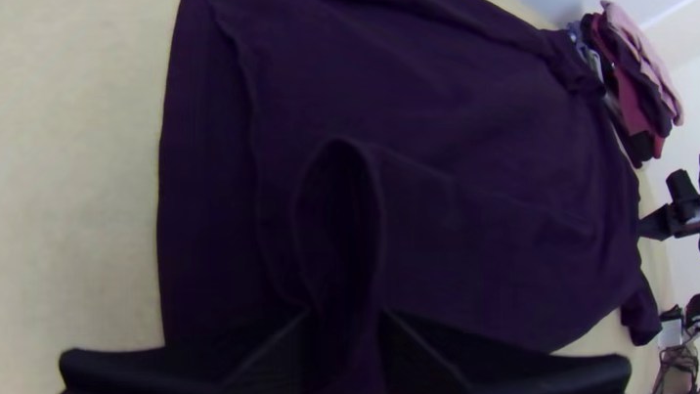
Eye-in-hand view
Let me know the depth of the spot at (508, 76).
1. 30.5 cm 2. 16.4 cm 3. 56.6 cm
1. 30.5 cm
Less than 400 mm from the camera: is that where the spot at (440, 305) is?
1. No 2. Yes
2. Yes
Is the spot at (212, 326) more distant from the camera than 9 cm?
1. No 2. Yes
2. Yes
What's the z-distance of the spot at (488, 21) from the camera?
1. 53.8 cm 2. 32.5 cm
2. 32.5 cm
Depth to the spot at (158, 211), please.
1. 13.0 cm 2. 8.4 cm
1. 13.0 cm
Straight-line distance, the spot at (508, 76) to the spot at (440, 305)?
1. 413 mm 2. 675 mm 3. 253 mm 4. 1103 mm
3. 253 mm
